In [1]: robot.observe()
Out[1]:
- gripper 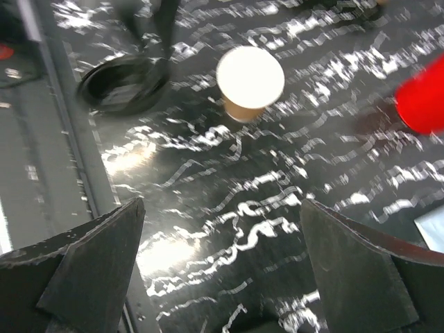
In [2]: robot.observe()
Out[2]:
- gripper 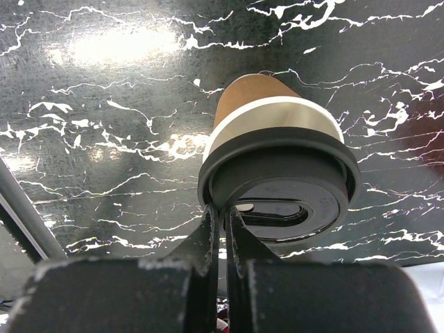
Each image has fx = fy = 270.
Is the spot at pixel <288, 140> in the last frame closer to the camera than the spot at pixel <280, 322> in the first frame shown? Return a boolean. True
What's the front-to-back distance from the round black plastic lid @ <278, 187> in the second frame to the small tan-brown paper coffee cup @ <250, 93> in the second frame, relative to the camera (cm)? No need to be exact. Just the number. 5
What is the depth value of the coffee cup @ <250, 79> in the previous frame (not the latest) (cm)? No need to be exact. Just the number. 36
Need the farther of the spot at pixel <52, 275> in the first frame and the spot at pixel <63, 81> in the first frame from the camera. spot at pixel <63, 81> in the first frame
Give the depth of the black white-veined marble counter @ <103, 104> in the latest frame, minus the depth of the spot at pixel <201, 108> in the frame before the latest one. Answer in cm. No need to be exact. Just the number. -22
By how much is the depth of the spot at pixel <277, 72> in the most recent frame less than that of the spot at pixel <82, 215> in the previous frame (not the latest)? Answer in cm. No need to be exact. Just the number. 18
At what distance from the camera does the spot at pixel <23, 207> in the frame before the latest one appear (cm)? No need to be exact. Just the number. 40
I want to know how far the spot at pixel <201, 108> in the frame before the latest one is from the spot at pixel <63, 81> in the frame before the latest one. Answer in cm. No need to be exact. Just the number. 24
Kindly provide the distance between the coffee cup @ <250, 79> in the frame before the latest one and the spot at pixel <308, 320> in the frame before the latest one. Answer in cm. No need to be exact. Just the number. 36
